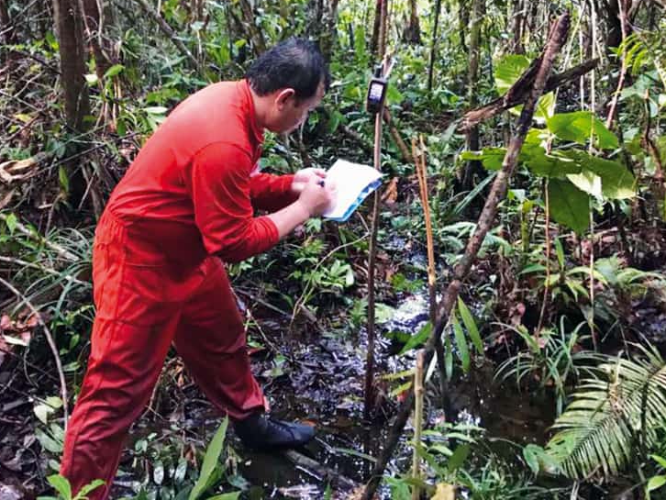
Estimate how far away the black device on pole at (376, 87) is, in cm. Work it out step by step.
Endpoints: (381, 65), (371, 113)
True size: about 17.8 cm
Size in the image = sqrt((381 - 371)^2 + (113 - 65)^2) = 49 px
Focal length: about 630 px
Distance = focal length * true size / size in the image = 630 * 17.8 / 49 = 228.9 cm
